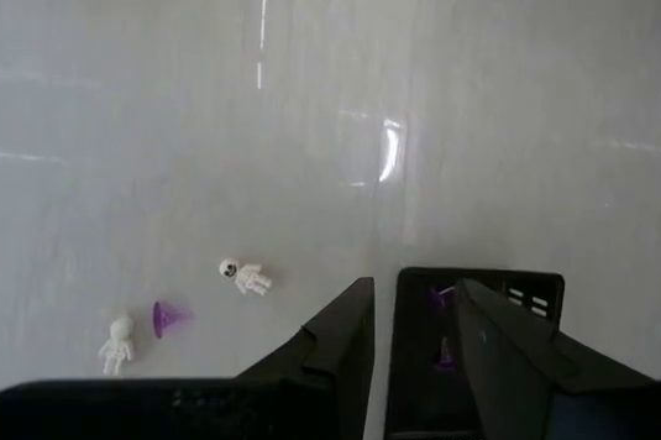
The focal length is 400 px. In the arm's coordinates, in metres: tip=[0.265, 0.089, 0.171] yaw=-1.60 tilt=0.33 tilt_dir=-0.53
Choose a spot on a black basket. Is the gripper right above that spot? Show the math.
Black basket: pixel (420, 359)
Going straight down, the gripper lands at: (357, 237)
Error right in the image ≈ 0.047 m
Error up in the image ≈ -0.092 m
Image right, in the arm's axes = (cos(yaw), sin(yaw)) = (cos(-1.60), sin(-1.60)) = (-0.029, -1.000)
Image up, in the arm's axes = (-sin(yaw), cos(yaw)) = (1.000, -0.029)
Move = error right × image right + error up × image up = 0.047 × (-0.029, -1.000) + (-0.092) × (1.000, -0.029) = (-0.093, -0.044) m
Target = tip + move = (0.265, 0.089) + (-0.093, -0.044) = (0.172, 0.045) m
Length of the move = √((-0.093)² + (-0.044)²) = 0.103 m
Lined up (within 0.02 m)? 0.103 ≥ 0.02, so no
